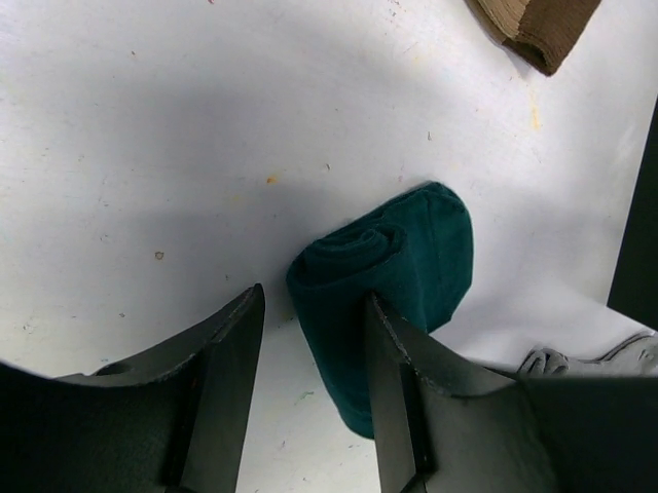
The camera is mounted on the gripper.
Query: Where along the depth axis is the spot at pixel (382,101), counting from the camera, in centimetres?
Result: approx. 14.7 centimetres
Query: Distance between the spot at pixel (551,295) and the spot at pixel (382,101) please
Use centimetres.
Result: approx. 22.0 centimetres
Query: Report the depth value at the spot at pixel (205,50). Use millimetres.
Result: approx. 109 millimetres
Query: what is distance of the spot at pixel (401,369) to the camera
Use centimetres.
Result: approx. 7.7 centimetres
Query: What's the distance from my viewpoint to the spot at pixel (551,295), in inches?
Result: approx. 11.4 inches
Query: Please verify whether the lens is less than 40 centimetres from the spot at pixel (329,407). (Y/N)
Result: Y
